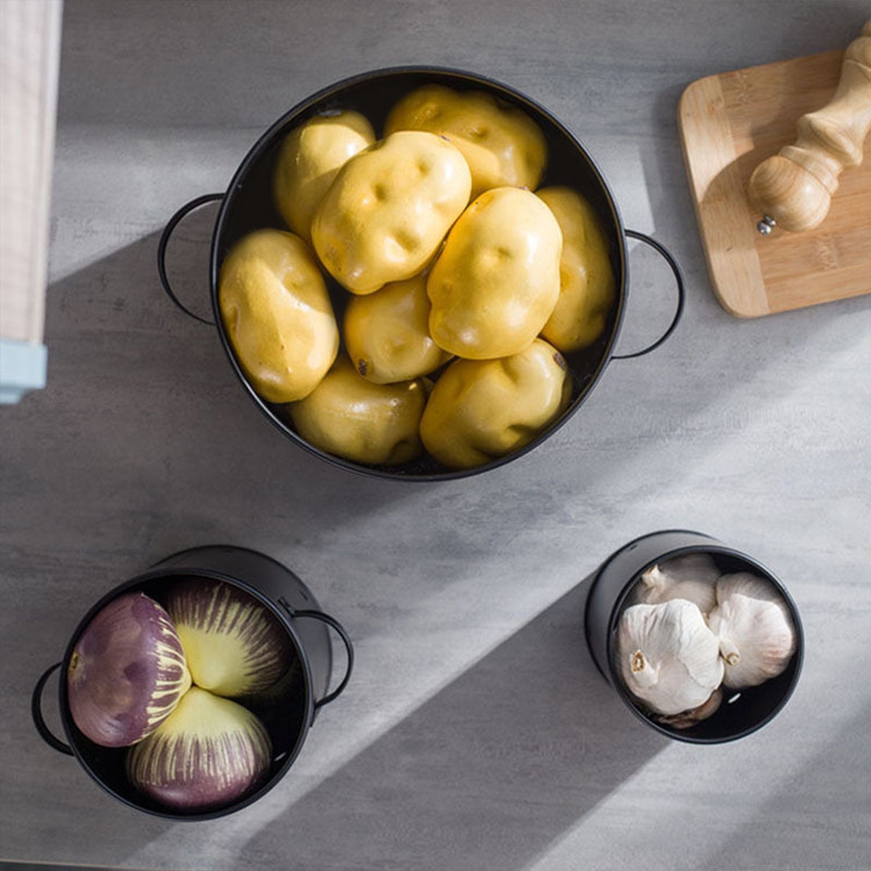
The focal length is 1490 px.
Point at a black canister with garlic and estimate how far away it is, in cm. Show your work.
Position in the image: (694, 636)
Edges: (605, 561), (780, 709)
Size in pixels = sqrt((780 - 605)^2 + (709 - 561)^2) = 229 px
Actual size: about 13.3 cm
Depth = focal length * actual size / size in pixels = 1490 * 13.3 / 229 = 86.5 cm
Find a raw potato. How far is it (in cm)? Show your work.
Position in the image: (278, 313)
Edges: (259, 230), (297, 399)
Size in pixels = sqrt((297 - 259)^2 + (399 - 230)^2) = 173 px
Actual size: about 9.5 cm
Depth = focal length * actual size / size in pixels = 1490 * 9.5 / 173 = 81.8 cm
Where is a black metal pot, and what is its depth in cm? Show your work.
Position in the image: (375, 105)
Edges: (184, 205), (680, 288)
Size in pixels = sqrt((680 - 184)^2 + (288 - 205)^2) = 503 px
Actual size: about 28.5 cm
Depth = focal length * actual size / size in pixels = 1490 * 28.5 / 503 = 84.4 cm
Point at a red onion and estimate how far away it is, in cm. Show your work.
Position in the image: (125, 672)
Edges: (106, 745), (146, 596)
Size in pixels = sqrt((146 - 106)^2 + (745 - 596)^2) = 154 px
Actual size: about 8.4 cm
Depth = focal length * actual size / size in pixels = 1490 * 8.4 / 154 = 81.3 cm
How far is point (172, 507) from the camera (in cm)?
94.9
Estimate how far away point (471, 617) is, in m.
0.95
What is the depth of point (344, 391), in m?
0.84
